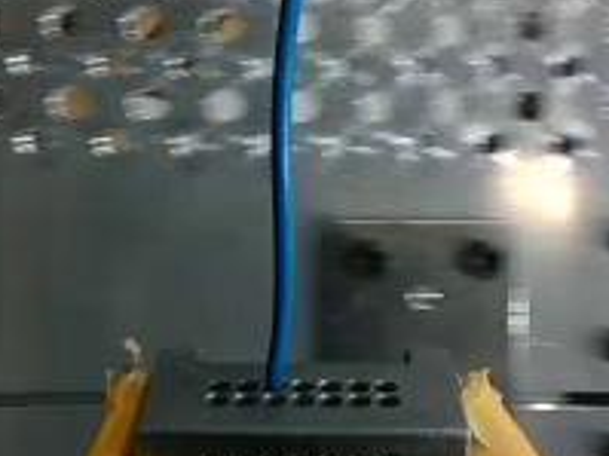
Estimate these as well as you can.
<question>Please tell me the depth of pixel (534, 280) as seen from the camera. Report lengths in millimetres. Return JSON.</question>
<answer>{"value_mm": 253}</answer>
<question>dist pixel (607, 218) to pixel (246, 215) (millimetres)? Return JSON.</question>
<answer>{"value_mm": 98}</answer>
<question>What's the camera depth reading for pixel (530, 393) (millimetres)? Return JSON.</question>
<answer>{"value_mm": 256}</answer>
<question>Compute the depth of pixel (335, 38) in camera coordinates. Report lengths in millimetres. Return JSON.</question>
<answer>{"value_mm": 243}</answer>
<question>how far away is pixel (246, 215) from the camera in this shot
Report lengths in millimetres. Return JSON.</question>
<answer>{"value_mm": 246}</answer>
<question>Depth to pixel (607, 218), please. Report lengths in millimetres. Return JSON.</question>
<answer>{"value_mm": 252}</answer>
